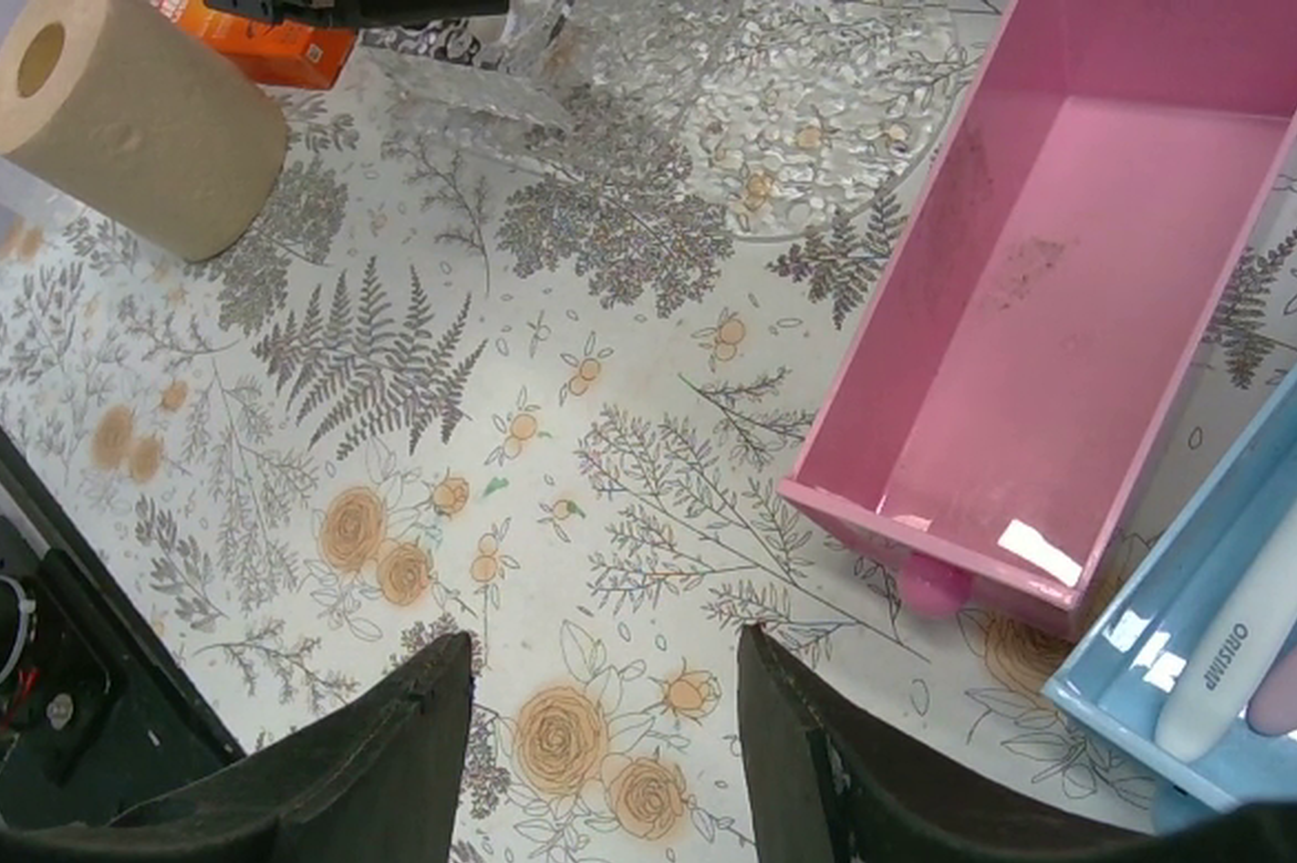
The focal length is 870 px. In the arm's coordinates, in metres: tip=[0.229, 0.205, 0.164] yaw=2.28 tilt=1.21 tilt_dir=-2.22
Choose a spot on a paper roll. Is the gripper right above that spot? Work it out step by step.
Paper roll: at (107, 100)
Going straight down, the gripper lands at: (835, 718)
Error right in the picture ≈ -0.298 m
Error up in the picture ≈ 0.289 m
Picture right, in the arm's axes = (cos(yaw), sin(yaw)) = (cos(2.28), sin(2.28)) = (-0.651, 0.759)
Picture up, in the arm's axes = (-sin(yaw), cos(yaw)) = (-0.759, -0.651)
Move = error right * picture right + error up * picture up = -0.298 * (-0.651, 0.759) + 0.289 * (-0.759, -0.651) = (-0.025, -0.414) m
Goal = tip + move = (0.229, 0.205) + (-0.025, -0.414) = (0.204, -0.209) m
Length of the move = sqrt((-0.025)^2 + (-0.414)^2) = 0.415 m
Lined up (within 0.02 m)? 0.415 >= 0.02, so no
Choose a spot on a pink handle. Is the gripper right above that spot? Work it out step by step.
Pink handle: at (932, 587)
Going straight down, the gripper lands at: (835, 718)
Error right in the picture ≈ 0.040 m
Error up in the picture ≈ 0.029 m
Picture right, in the arm's axes = (cos(yaw), sin(yaw)) = (cos(2.28), sin(2.28)) = (-0.651, 0.759)
Picture up, in the arm's axes = (-sin(yaw), cos(yaw)) = (-0.759, -0.651)
Move = error right * picture right + error up * picture up = 0.040 * (-0.651, 0.759) + 0.029 * (-0.759, -0.651) = (-0.048, 0.011) m
Goal = tip + move = (0.229, 0.205) + (-0.048, 0.011) = (0.181, 0.216) m
Length of the move = sqrt((-0.048)^2 + 0.011^2) = 0.049 m
Lined up (within 0.02 m)? 0.049 >= 0.02, so no
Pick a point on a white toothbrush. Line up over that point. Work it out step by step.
White toothbrush: at (1233, 658)
Going straight down, the gripper lands at: (835, 718)
Error right in the picture ≈ 0.105 m
Error up in the picture ≈ 0.009 m
Picture right, in the arm's axes = (cos(yaw), sin(yaw)) = (cos(2.28), sin(2.28)) = (-0.651, 0.759)
Picture up, in the arm's axes = (-sin(yaw), cos(yaw)) = (-0.759, -0.651)
Move = error right * picture right + error up * picture up = 0.105 * (-0.651, 0.759) + 0.009 * (-0.759, -0.651) = (-0.075, 0.074) m
Goal = tip + move = (0.229, 0.205) + (-0.075, 0.074) = (0.154, 0.279) m
Length of the move = sqrt((-0.075)^2 + 0.074^2) = 0.105 m
Lined up before moving (within 0.02 m)? 0.105 >= 0.02, so no
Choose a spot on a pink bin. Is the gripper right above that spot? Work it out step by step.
Pink bin: at (988, 430)
Going straight down, the gripper lands at: (835, 718)
Error right in the picture ≈ 0.055 m
Error up in the picture ≈ 0.086 m
Picture right, in the arm's axes = (cos(yaw), sin(yaw)) = (cos(2.28), sin(2.28)) = (-0.651, 0.759)
Picture up, in the arm's axes = (-sin(yaw), cos(yaw)) = (-0.759, -0.651)
Move = error right * picture right + error up * picture up = 0.055 * (-0.651, 0.759) + 0.086 * (-0.759, -0.651) = (-0.101, -0.014) m
Goal = tip + move = (0.229, 0.205) + (-0.101, -0.014) = (0.128, 0.191) m
Length of the move = sqrt((-0.101)^2 + (-0.014)^2) = 0.102 m
Lined up (within 0.02 m)? 0.102 >= 0.02, so no
